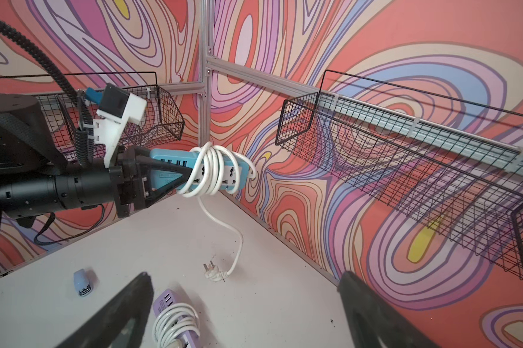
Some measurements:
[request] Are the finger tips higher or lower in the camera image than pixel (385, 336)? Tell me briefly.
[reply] The finger tips are higher in the camera image.
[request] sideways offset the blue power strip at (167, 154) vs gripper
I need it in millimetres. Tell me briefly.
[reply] Looks like 115 mm to the left.
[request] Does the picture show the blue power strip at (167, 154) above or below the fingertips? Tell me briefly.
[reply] In the picture, the blue power strip at (167, 154) is above the fingertips.
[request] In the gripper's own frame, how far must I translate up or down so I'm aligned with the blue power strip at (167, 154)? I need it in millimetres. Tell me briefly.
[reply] It's 23 mm down in the gripper's frame.
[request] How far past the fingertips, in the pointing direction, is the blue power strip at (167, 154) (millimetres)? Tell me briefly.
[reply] Approx. 207 mm.
